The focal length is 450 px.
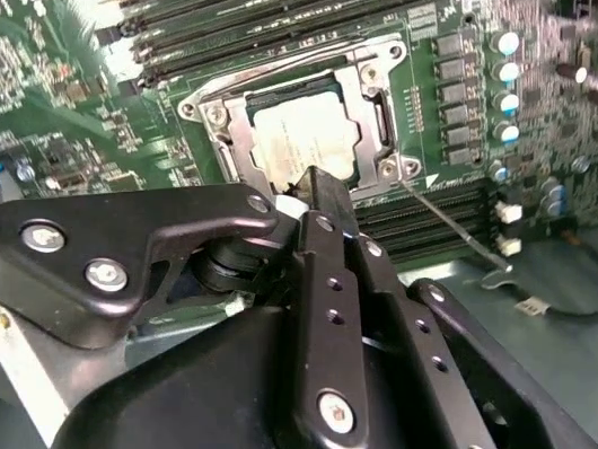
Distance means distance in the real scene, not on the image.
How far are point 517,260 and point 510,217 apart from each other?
3.8 centimetres

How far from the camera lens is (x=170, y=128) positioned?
205mm

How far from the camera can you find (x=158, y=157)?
0.212m

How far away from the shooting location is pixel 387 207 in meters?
0.230

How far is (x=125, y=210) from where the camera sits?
3.36 inches

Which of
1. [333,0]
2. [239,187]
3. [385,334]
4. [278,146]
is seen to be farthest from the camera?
[278,146]

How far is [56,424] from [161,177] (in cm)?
16.7

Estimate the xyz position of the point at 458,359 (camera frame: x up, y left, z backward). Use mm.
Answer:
(-31, -37, -105)

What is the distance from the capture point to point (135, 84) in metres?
0.193

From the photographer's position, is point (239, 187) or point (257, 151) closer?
point (239, 187)

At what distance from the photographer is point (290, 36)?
0.184m

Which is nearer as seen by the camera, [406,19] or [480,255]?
[406,19]

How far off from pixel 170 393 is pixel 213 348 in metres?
0.012

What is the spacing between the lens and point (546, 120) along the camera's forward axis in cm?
21.1

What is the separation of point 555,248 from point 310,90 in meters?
0.156

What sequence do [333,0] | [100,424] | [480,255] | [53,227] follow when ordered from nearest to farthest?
[100,424] < [53,227] < [333,0] < [480,255]

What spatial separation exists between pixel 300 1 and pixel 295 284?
13.1 cm

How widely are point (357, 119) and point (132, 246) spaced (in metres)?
0.142

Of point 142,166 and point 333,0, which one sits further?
point 142,166

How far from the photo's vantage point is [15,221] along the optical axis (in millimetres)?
70

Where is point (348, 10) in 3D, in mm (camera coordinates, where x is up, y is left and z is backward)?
(86, -20, -181)

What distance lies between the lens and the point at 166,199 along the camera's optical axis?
9.5cm

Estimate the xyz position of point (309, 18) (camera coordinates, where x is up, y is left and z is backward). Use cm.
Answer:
(8.4, -0.4, -18.2)
